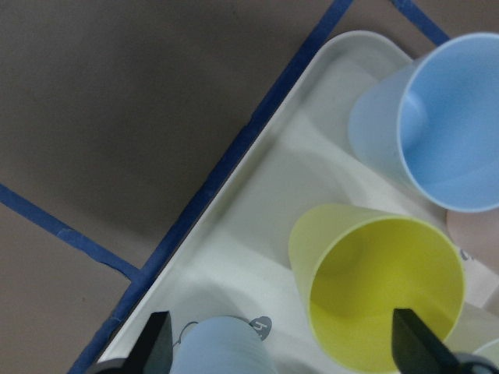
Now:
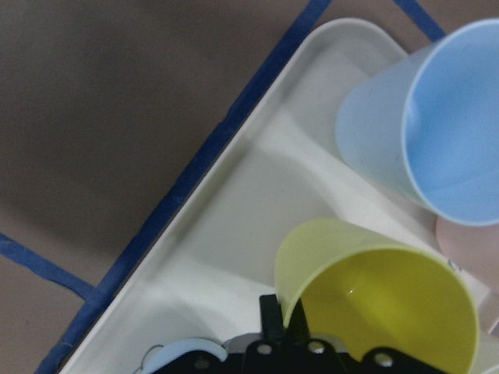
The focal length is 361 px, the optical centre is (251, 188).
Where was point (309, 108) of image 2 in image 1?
[324, 111]
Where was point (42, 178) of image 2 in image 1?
[96, 175]
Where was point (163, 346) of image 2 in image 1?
[197, 322]
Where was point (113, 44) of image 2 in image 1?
[154, 61]
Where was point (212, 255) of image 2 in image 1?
[239, 242]
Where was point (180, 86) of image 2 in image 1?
[210, 95]
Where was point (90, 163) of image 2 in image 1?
[135, 162]
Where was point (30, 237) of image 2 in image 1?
[86, 226]
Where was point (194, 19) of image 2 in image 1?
[222, 36]
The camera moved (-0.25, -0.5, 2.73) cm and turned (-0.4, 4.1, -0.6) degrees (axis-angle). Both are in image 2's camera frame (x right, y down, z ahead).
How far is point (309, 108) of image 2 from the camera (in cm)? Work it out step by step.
Match in image 1: (324, 111)
Lens distortion: small
Without the rotation = (324, 111) rotated by (0.4, -4.1, 0.6) degrees = (298, 110)
Parallax in x = 298 - 309 = -11 px
Pixels from centre = 298 - 251 = 47 px
Depth = (focal length * move right - pixels from centre * move ahead) / parallax = (361 * (-0.25) - 47 * 2.73) / (-11) = (-90.25 - 128.31) / (-11) = -218.56 / (-11) = 19.9 cm
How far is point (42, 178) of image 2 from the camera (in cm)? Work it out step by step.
Match in image 1: (96, 175)
Lens distortion: small
Without the rotation = (96, 175) rotated by (0.4, -4.1, 0.6) degrees = (64, 170)
Parallax in x = 64 - 42 = 22 px
Pixels from centre = 64 - 251 = -187 px
Depth = (focal length * move right - pixels from centre * move ahead) / parallax = (361 * (-0.25) - (-187) * 2.73) / 22 = (-90.25 - (-510.51)) / 22 = 420.26 / 22 = 19.1 cm
